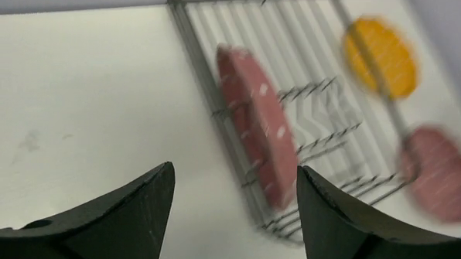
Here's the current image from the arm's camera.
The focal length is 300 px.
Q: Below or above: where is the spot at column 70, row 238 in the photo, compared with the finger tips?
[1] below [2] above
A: 1
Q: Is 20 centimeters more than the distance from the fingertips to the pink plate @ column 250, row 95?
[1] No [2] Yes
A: 2
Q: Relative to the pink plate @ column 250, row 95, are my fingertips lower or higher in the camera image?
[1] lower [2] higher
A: 1
